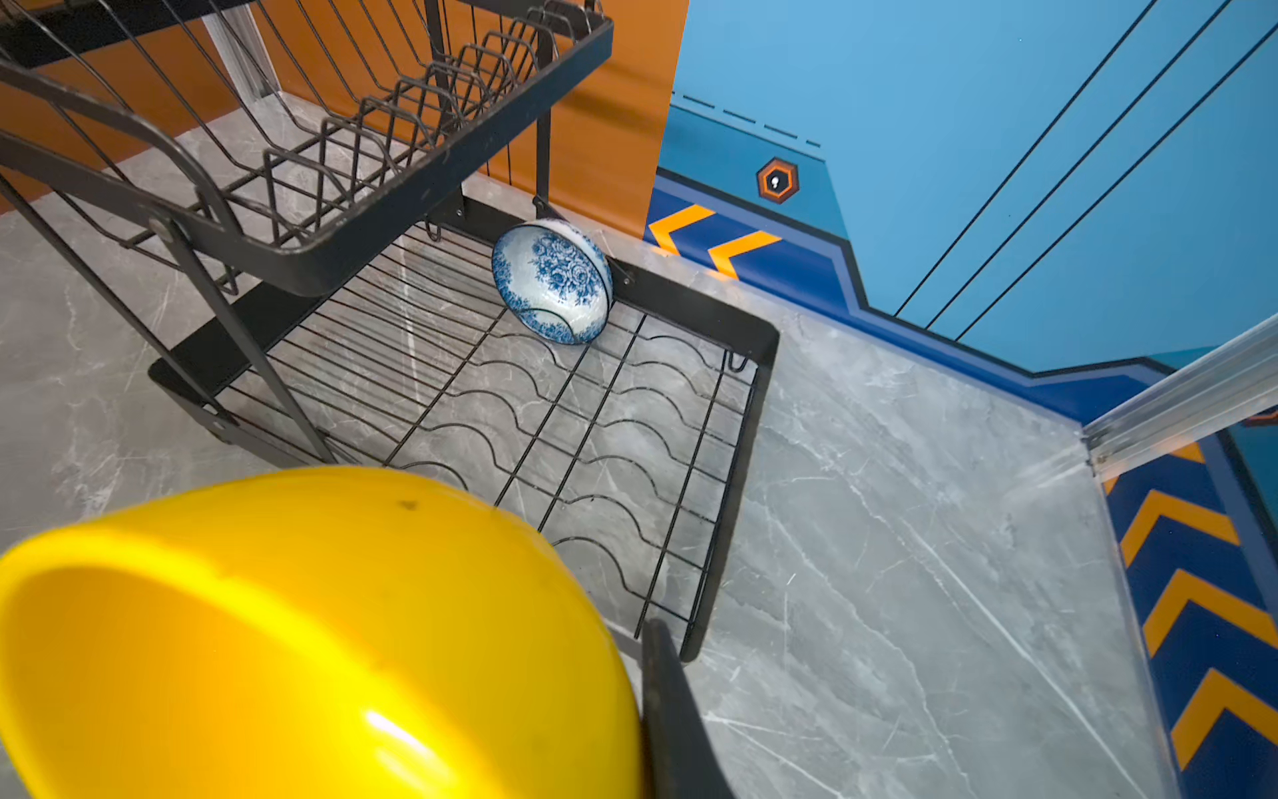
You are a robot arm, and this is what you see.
How far is the blue-white floral bowl @ x=552, y=275 from the dish rack @ x=401, y=367 in inches? Just the number.
=> 6.5
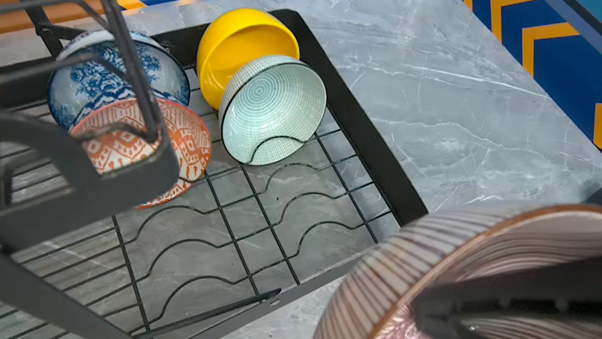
How far is the green-white patterned bowl @ x=271, y=110 from the dish rack @ x=16, y=294 in inches? Just the number.
=> 11.8
